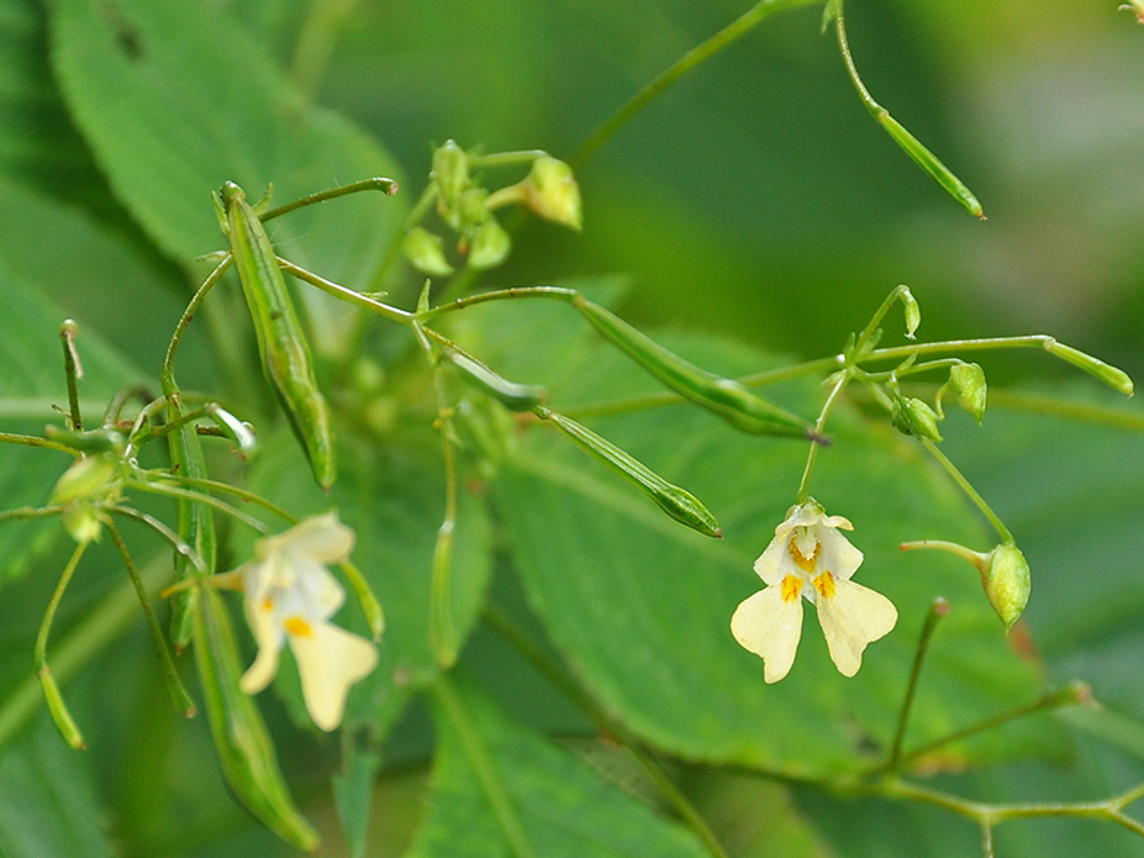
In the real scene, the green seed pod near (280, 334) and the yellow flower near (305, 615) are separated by 0.6 inches, point to point.
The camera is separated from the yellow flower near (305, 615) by 3.6 inches.
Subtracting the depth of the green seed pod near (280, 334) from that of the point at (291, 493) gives 1.9 inches.
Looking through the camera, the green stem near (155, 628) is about 3.7 inches away.
